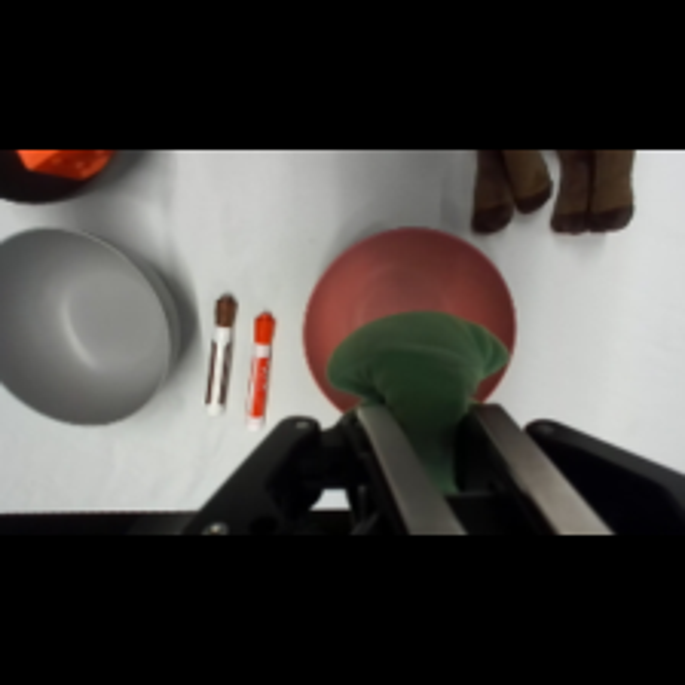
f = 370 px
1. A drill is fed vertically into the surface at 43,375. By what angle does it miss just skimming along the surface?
About 30 deg.
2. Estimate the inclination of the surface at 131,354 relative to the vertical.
About 85 deg.
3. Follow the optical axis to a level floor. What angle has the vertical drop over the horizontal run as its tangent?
About 75 deg.
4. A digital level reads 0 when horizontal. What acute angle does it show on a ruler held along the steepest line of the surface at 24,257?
About 65 deg.
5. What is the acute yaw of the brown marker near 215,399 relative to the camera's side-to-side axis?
About 79 deg.
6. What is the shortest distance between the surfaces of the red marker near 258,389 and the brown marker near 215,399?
About 21 millimeters.
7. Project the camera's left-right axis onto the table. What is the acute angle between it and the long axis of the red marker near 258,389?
About 82 deg.
